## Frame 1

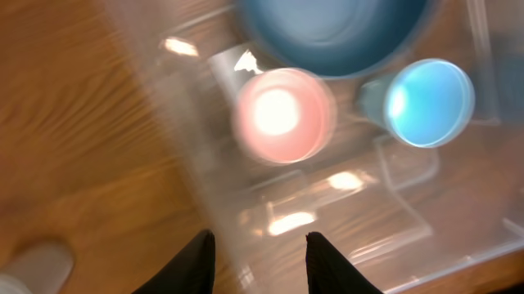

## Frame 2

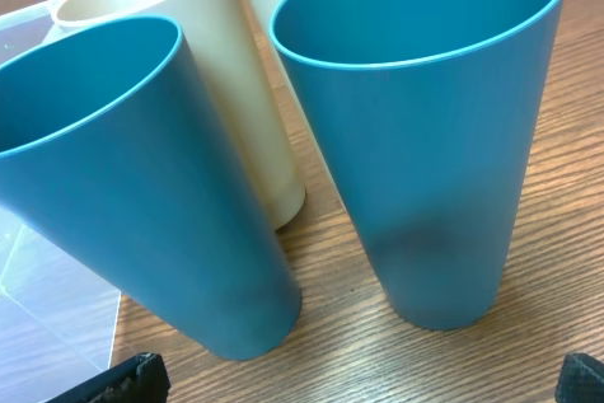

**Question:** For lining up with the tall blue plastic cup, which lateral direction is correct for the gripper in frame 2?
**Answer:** Left.

